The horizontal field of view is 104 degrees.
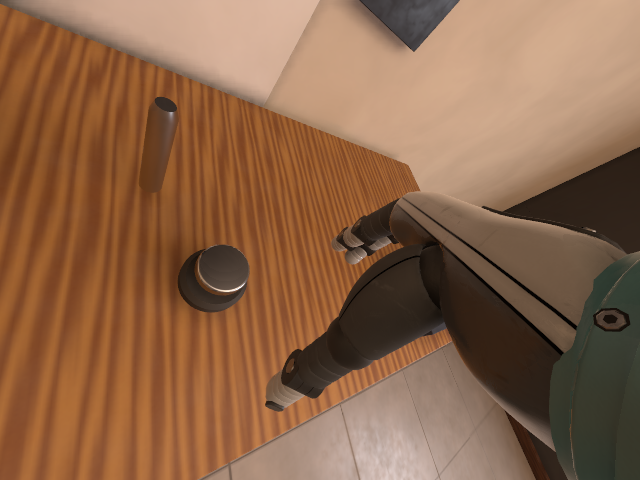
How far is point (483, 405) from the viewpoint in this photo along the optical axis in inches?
85.75

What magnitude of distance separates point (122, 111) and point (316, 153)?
1.445 feet

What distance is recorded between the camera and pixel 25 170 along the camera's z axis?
313 millimetres

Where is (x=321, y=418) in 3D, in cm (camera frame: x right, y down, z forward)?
(0.8, 93.1, 130.0)

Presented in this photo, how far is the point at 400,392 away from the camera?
1.69 meters

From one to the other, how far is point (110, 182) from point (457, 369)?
266.2 centimetres

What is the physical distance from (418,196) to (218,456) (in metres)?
0.38

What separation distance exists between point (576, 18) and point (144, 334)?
129.8cm

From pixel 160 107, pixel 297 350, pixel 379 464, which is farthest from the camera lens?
pixel 379 464

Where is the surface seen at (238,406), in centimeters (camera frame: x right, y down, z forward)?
(-11.0, 22.5, 33.6)

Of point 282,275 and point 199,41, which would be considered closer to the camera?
point 282,275

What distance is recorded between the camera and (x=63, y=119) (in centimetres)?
36.4

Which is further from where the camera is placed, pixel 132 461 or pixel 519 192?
pixel 519 192

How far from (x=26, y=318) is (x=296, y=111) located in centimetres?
73.2

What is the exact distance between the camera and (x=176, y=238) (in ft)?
1.26

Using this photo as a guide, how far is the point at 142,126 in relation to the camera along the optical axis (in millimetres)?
433

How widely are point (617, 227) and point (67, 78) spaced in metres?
3.05

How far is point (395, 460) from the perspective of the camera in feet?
4.74

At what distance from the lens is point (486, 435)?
2024 mm

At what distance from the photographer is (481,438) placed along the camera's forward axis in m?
1.97

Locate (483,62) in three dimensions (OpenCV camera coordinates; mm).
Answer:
(512, -556, 780)

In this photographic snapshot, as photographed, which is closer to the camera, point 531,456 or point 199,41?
point 199,41

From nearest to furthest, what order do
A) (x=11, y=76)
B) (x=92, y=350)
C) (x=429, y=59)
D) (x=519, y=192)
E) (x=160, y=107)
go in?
1. (x=160, y=107)
2. (x=92, y=350)
3. (x=11, y=76)
4. (x=429, y=59)
5. (x=519, y=192)
